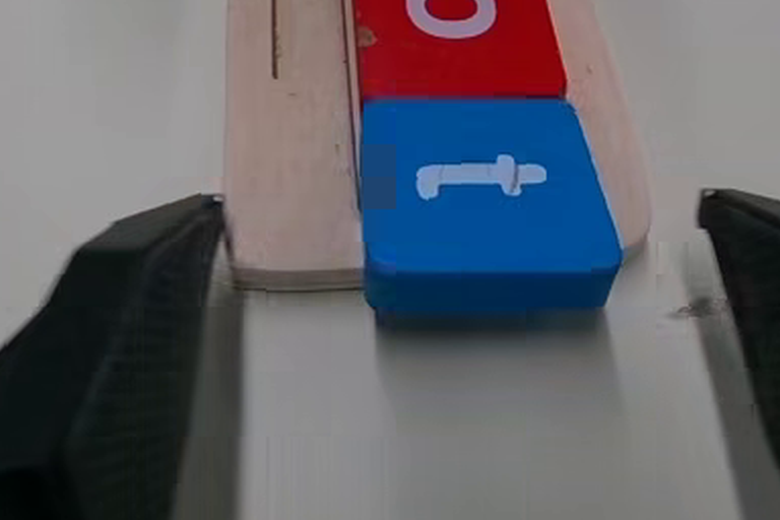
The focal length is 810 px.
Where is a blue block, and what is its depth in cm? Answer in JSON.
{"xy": [474, 236], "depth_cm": 9.7}
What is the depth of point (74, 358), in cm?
6.4
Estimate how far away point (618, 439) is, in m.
0.102
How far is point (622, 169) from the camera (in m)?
0.121
